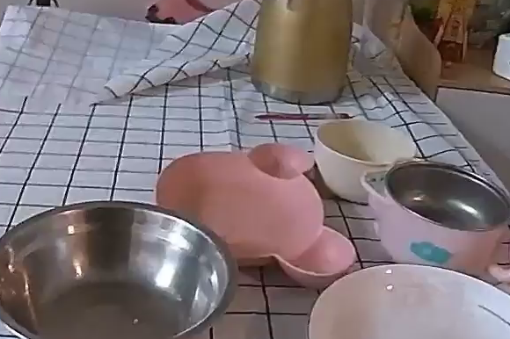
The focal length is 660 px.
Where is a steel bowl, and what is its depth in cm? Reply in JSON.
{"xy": [446, 194], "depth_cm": 64.9}
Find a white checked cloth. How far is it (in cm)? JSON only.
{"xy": [40, 139], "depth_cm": 76.7}
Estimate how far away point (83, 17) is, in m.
1.034
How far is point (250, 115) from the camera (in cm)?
88.9
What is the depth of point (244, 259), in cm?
56.4
